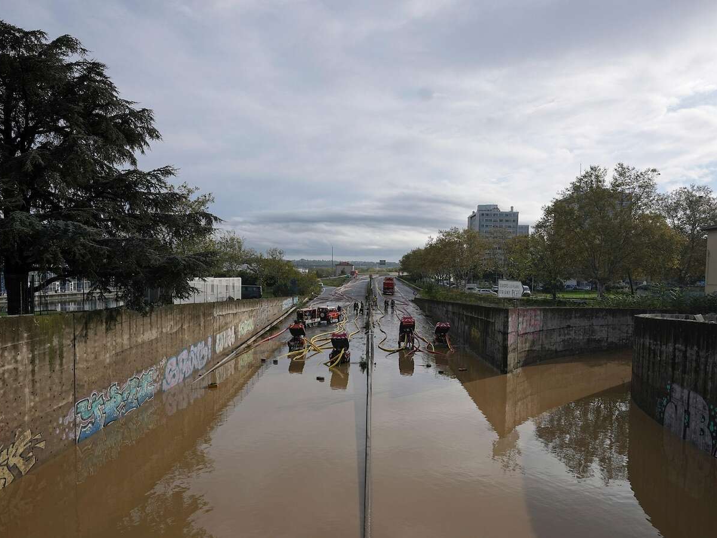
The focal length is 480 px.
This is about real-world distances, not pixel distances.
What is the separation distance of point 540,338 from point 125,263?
2307cm

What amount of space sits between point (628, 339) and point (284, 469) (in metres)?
28.5

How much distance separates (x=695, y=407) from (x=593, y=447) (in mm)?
3184

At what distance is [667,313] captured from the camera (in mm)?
30978

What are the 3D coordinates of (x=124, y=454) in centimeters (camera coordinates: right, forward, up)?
(-667, 1365, -528)

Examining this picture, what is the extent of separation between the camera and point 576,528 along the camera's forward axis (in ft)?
32.6

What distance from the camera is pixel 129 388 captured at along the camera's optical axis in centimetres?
1654

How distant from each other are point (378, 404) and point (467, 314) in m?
19.1

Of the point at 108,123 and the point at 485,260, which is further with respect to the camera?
the point at 485,260

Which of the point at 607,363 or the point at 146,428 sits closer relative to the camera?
the point at 146,428

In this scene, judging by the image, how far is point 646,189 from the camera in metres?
41.6

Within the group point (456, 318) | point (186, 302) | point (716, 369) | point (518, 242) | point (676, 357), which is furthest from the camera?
point (518, 242)

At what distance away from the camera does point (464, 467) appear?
42.5ft

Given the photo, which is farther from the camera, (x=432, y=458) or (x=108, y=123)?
(x=108, y=123)

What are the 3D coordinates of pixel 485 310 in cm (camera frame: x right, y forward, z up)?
(806, 3004, -264)

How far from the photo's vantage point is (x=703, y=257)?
191 ft

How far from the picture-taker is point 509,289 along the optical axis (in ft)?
87.4

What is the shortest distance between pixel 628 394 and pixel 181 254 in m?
19.9

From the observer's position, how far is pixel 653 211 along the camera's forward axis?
45.3 meters

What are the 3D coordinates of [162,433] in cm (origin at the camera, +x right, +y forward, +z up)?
(-638, 1557, -535)

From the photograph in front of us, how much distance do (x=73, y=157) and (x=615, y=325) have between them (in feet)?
105

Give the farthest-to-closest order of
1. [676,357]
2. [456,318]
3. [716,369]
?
[456,318] > [676,357] > [716,369]

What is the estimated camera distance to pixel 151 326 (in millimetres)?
18133
